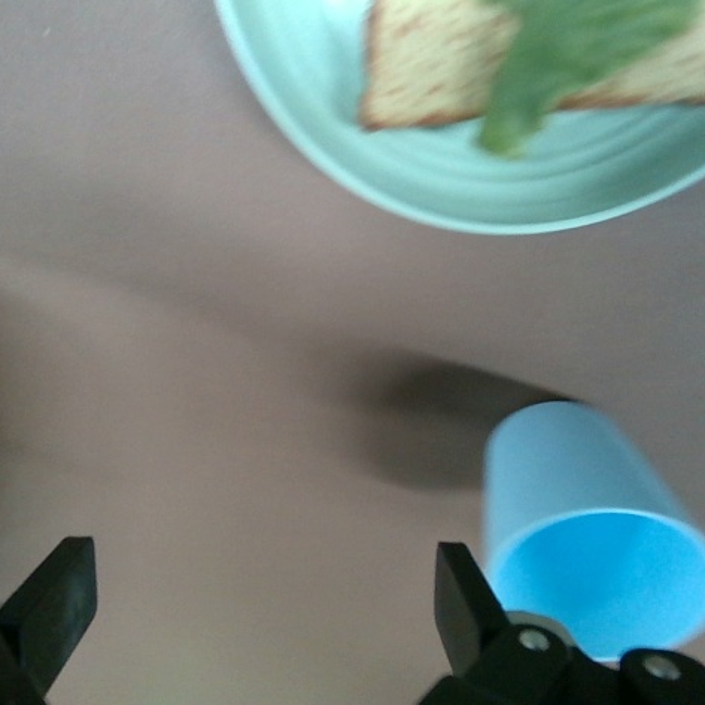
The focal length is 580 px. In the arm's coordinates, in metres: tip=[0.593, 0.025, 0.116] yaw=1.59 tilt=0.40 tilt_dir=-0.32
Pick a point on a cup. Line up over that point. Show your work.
Cup: at (596, 541)
Where the gripper would land: (315, 370)
Offset right in the picture ~ 0.129 m
Offset up in the picture ~ -0.062 m
Picture right, in the arm's axes = (cos(yaw), sin(yaw)) = (cos(1.59), sin(1.59)) = (-0.019, 1.000)
Picture up, in the arm's axes = (-sin(yaw), cos(yaw)) = (-1.000, -0.019)
Move = offset right * picture right + offset up * picture up = 0.129 * (-0.019, 1.000) + (-0.062) * (-1.000, -0.019) = (0.060, 0.130) m
Target = tip + move = (0.593, 0.025) + (0.060, 0.130) = (0.653, 0.155) m
Length of the move = sqrt(0.060**2 + 0.130**2) = 0.143 m
Lined up to begin with (within 0.02 m)? 0.143 >= 0.02, so no
